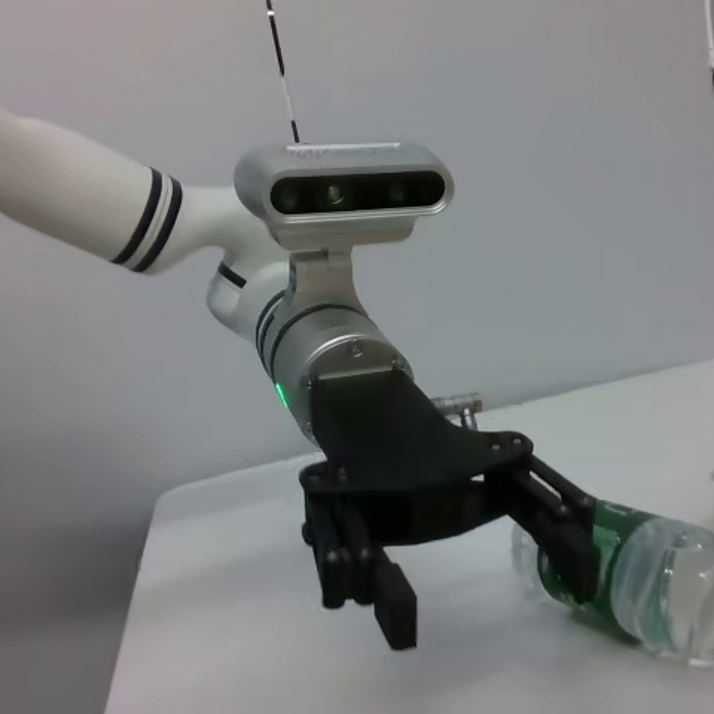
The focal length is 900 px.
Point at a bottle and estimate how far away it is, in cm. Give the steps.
Position in the image: (683, 591)
Edges: (658, 651), (699, 527)
Size in the image = sqrt((699 - 658)^2 + (651 - 527)^2) = 131 px
Real size ≈ 6.2 cm
Distance = focal length * real size / size in the image = 900 * 6.2 / 131 = 42.6 cm
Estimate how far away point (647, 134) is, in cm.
88.0
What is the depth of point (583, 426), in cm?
79.6
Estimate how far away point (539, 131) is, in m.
0.863
